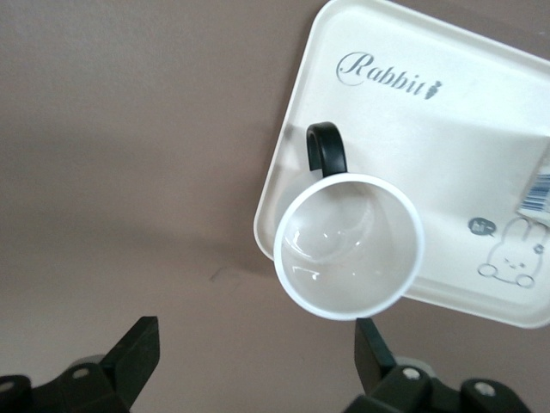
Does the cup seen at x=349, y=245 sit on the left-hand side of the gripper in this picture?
no
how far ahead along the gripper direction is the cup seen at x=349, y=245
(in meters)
0.13 m
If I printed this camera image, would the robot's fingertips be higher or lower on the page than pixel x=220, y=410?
higher
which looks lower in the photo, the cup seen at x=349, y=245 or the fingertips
the fingertips
